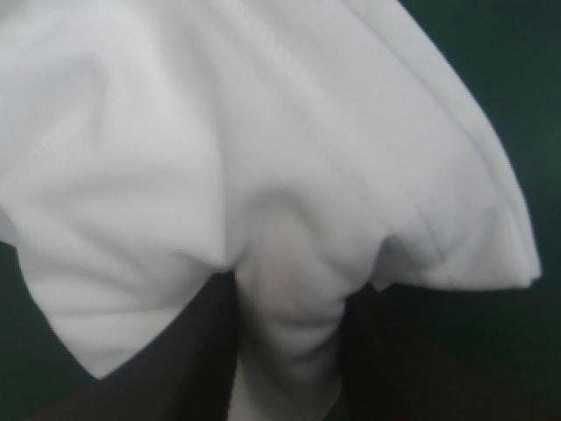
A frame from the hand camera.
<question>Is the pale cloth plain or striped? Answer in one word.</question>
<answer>Plain</answer>
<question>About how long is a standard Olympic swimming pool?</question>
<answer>50 metres</answer>
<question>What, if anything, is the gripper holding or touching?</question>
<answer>It appears to be pinching a piece of white fabric between two dark fingers.</answer>
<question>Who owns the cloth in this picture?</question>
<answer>The photo gives no way to tell who owns it.</answer>
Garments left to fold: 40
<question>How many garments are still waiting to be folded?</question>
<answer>40 garments</answer>
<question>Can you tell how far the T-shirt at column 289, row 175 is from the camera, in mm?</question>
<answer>The T-shirt at column 289, row 175 has a depth from the camera of 101 millimetres.</answer>
